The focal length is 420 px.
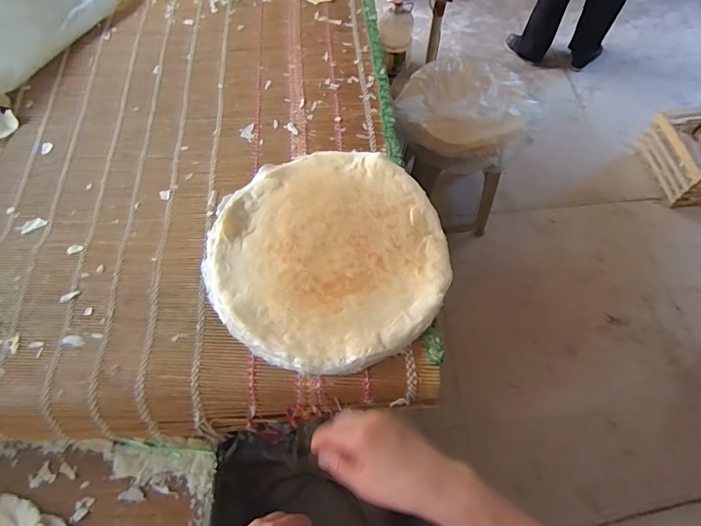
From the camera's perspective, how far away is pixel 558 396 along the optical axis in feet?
4.683

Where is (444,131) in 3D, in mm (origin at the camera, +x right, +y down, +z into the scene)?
(268, -377, 1231)

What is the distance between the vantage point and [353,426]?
381 mm

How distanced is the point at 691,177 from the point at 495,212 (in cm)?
70.7

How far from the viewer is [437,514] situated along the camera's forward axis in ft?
1.124

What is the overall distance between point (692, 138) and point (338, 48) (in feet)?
5.807

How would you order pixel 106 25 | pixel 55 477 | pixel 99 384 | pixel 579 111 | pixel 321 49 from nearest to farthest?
pixel 99 384, pixel 55 477, pixel 321 49, pixel 106 25, pixel 579 111

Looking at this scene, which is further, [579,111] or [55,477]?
[579,111]

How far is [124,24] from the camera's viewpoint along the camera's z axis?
1.068 m

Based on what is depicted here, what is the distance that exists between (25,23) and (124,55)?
9.32 inches

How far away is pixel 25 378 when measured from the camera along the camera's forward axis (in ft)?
2.024

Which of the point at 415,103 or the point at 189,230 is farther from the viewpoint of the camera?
the point at 415,103

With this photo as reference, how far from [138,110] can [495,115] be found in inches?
38.60

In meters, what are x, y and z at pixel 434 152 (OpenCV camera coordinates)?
(0.245, -0.326, 1.265)

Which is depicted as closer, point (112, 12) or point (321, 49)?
point (321, 49)

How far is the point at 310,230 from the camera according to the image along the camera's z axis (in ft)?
2.223

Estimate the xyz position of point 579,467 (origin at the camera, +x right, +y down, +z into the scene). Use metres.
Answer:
(0.708, 0.636, 1.357)

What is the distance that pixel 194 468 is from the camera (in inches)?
26.70

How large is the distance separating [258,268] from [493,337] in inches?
40.33

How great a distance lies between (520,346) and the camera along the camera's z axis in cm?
144.4

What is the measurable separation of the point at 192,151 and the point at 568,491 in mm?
1435

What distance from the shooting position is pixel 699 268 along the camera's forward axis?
175.2cm

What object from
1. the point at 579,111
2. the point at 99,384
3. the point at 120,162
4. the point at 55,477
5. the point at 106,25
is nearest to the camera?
the point at 99,384
